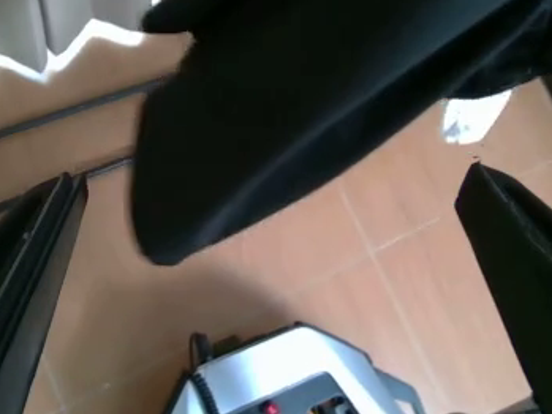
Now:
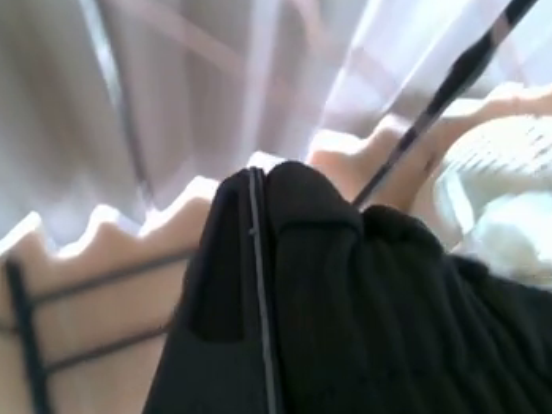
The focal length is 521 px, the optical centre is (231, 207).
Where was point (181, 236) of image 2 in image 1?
[82, 83]
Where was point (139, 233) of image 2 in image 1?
[40, 78]
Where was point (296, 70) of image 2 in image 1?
out of view
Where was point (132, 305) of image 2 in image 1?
[40, 155]
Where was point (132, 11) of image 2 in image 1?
out of view
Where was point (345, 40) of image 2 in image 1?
out of view
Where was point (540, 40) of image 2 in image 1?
out of view
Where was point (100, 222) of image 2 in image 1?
out of view
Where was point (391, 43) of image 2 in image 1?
out of view
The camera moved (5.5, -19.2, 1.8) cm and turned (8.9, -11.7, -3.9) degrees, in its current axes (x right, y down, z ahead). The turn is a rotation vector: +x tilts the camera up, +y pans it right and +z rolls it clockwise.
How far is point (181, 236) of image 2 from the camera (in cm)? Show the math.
In image 1: (82, 83)
Lens distortion: small
Without the rotation = (82, 83) rotated by (-8.9, 11.7, 3.9) degrees = (200, 163)
Shift in y = 163 - 236 = -73 px
Pixels from centre = 163 - 207 = -44 px
Depth = (focal length · move down - pixels from centre · move ahead) / shift = (521 · (-19.2) - (-44) · 1.8) / (-73) = (-10003.2 - (-79.2)) / (-73) = -9924 / (-73) = 135.9 cm
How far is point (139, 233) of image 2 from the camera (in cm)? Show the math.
In image 1: (40, 78)
Lens distortion: small
Without the rotation = (40, 78) rotated by (-8.9, 11.7, 3.9) degrees = (163, 158)
Shift in y = 158 - 233 = -75 px
Pixels from centre = 158 - 207 = -49 px
Depth = (focal length · move down - pixels from centre · move ahead) / shift = (521 · (-19.2) - (-49) · 1.8) / (-75) = (-10003.2 - (-88.2)) / (-75) = -9915 / (-75) = 132.2 cm
